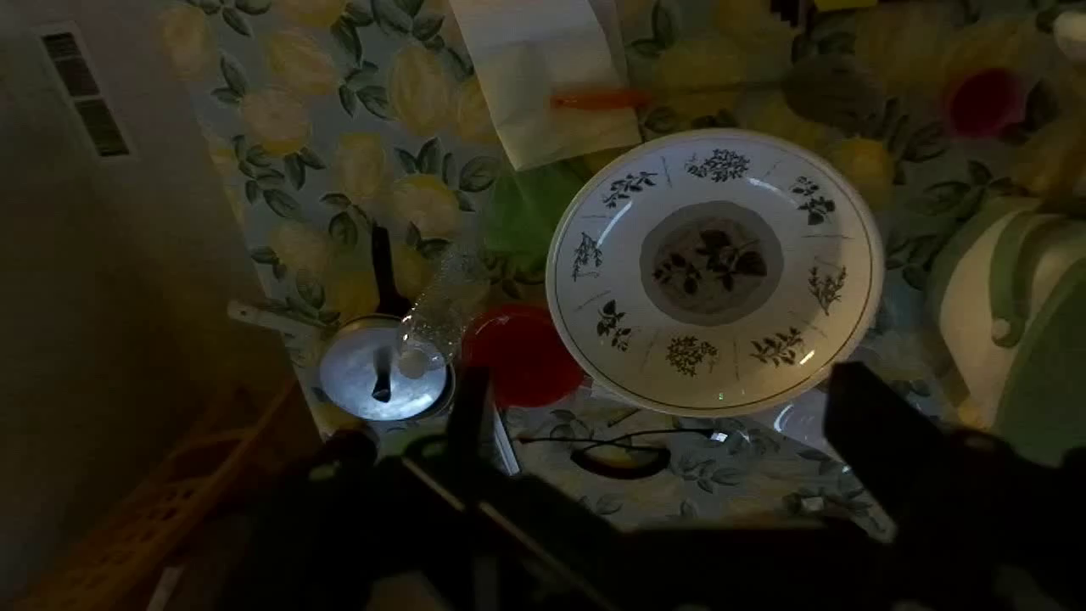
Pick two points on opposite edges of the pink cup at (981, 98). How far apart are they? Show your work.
Real size ~ 6.2 cm
Edges: (973, 74), (994, 136)
Size in pixels = sqrt((994 - 973)**2 + (136 - 74)**2) = 65 px
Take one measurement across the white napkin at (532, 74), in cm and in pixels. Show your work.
Real size ~ 14.2 cm
Edges: (482, 86), (623, 53)
Size in pixels = sqrt((623 - 482)**2 + (86 - 53)**2) = 145 px
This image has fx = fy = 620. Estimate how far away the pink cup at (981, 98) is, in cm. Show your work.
Depth = focal length * real size / size in pixels = 620 * 6.2 / 65 = 59.1 cm
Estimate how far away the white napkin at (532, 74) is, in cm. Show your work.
Depth = focal length * real size / size in pixels = 620 * 14.2 / 145 = 60.7 cm
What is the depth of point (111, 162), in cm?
152.1
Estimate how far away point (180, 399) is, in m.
1.89
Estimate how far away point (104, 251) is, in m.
1.62
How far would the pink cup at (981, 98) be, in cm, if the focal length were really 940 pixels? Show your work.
Depth = focal length * real size / size in pixels = 940 * 6.2 / 65 = 89.7 cm
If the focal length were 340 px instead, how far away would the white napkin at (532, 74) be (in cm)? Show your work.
Depth = focal length * real size / size in pixels = 340 * 14.2 / 145 = 33.3 cm
